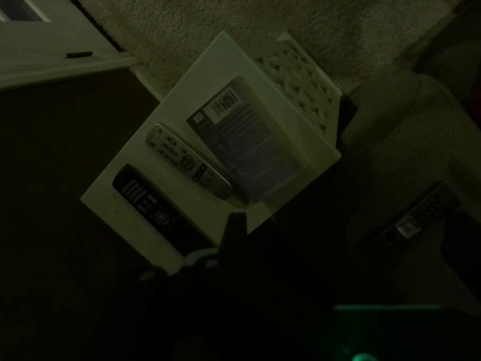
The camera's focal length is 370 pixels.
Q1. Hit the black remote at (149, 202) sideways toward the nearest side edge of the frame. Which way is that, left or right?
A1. left

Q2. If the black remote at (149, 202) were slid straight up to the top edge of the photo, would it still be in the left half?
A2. yes

